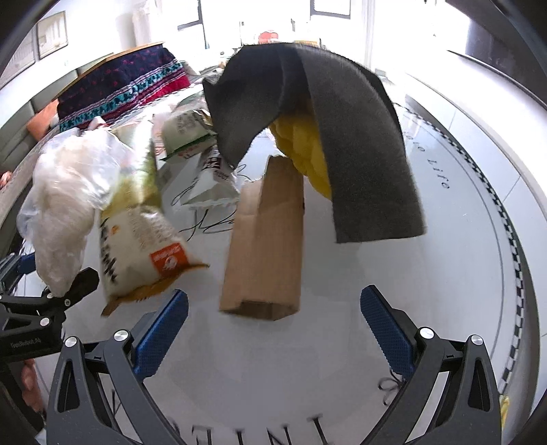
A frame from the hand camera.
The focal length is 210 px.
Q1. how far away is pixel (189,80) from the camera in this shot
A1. 57.3 inches

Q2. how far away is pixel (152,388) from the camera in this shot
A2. 3.5 inches

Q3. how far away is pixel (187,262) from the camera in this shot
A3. 4.5 inches

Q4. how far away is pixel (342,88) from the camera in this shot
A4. 3.1 inches

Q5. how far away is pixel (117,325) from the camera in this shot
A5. 4.5 inches

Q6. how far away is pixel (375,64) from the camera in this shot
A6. 91.6 inches

